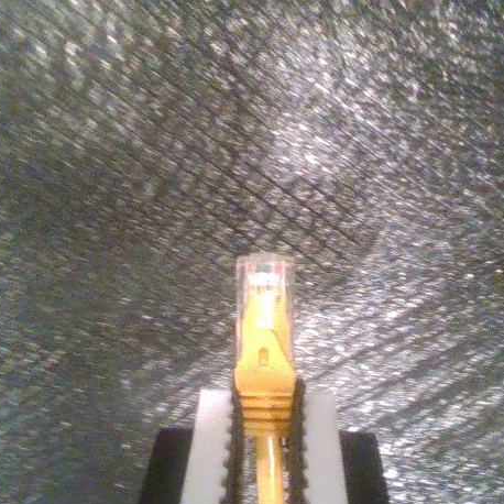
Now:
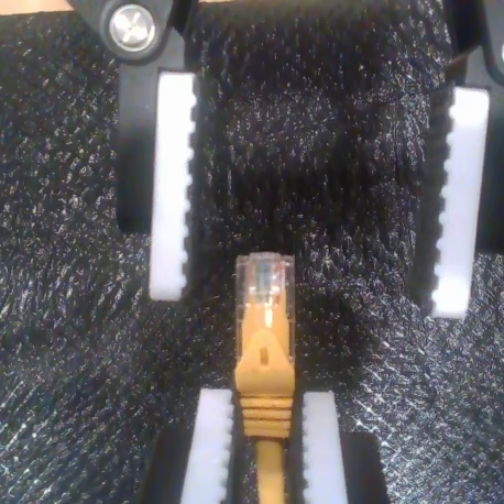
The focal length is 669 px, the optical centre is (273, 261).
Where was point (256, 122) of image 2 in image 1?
out of view
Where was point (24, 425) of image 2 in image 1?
out of view
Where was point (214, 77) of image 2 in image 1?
out of view
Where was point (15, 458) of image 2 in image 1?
out of view
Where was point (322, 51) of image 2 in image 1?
out of view
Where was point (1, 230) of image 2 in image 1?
out of view
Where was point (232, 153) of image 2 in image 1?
out of view
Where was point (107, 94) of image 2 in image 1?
out of view
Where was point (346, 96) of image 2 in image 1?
out of view
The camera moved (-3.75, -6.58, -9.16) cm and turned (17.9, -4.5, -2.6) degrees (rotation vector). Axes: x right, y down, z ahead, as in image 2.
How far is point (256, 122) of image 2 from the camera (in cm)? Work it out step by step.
Match in image 1: out of view, so can't triangulate
Depth by eye: about 40.8 cm
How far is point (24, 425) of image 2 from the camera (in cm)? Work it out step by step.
Match in image 1: out of view, so can't triangulate
Depth by eye: about 40.2 cm
